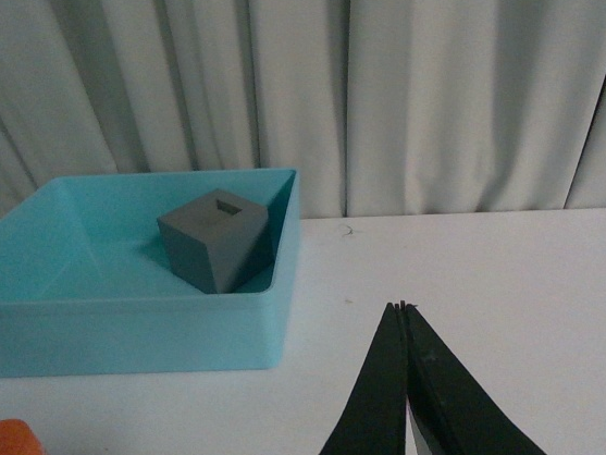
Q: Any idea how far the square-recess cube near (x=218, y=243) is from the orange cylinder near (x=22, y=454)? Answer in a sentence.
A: That's roughly 9.2 inches.
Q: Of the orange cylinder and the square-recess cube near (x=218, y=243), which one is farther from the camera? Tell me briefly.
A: Farther: the square-recess cube
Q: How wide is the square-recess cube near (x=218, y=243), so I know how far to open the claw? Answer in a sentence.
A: That'd be about 5.1 inches.
